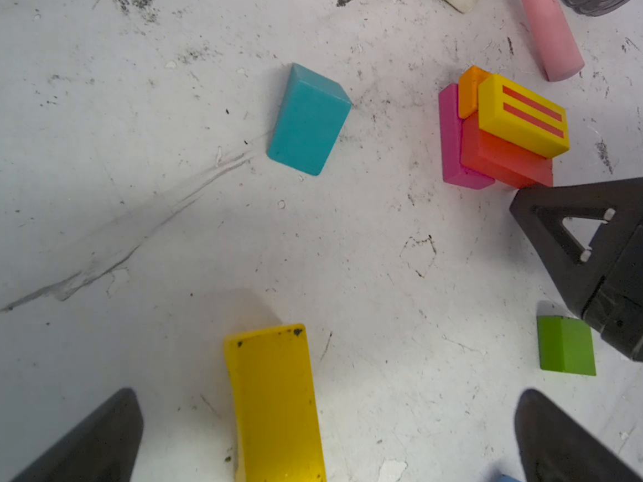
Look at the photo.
**For the orange block near (491,155), what's the left/right correction for the gripper?**
right 3.7 inches

**is it lined up with the magenta block near (457,175) within 1 inch or not
Reply YES or NO.**
NO

**Would a move to the left bring the gripper in line with the plain yellow block near (280,480)? Reply YES or NO.**
YES

**Give the straight-line distance between the teal block near (317,106) and the tool tip.**
5.1 inches

**How far ahead of your fingertips is the plain yellow block near (280,480), counting only the way the gripper faces?**
0.6 inches

